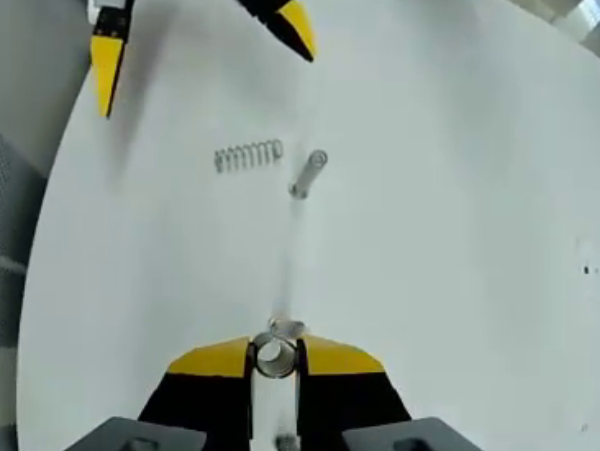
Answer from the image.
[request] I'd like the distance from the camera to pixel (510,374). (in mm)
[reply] Around 269 mm.
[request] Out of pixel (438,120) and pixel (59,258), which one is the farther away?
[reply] Pixel (438,120).
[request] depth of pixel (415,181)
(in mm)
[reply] Around 296 mm.
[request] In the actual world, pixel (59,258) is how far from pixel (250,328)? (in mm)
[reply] Around 150 mm.
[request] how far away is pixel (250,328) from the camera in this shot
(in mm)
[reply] Around 233 mm.
